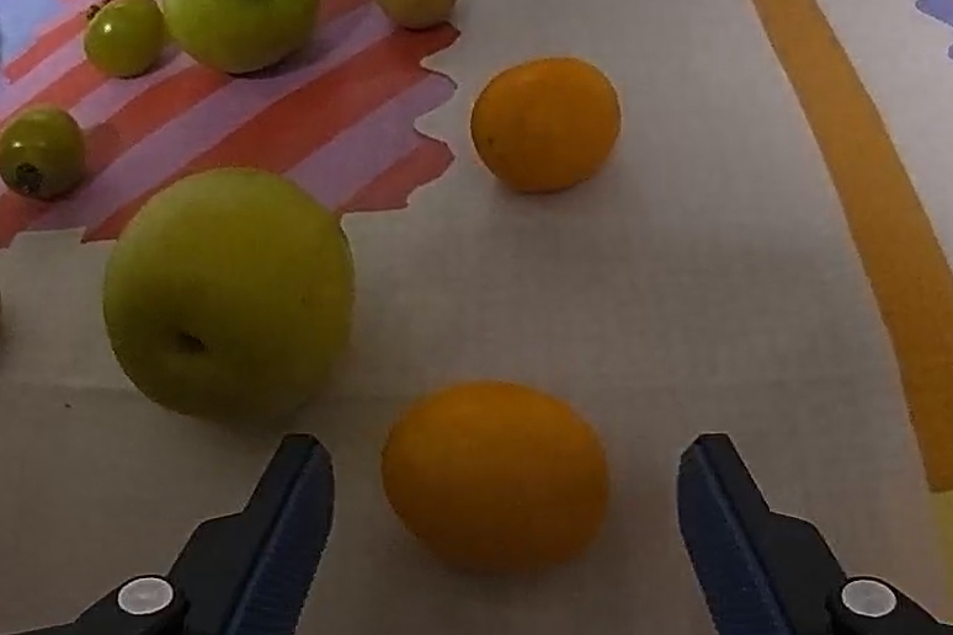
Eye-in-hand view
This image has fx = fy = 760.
Prompt: Is the width of the orange at (496,473) above 2 cm? Return a boolean.
Response: True

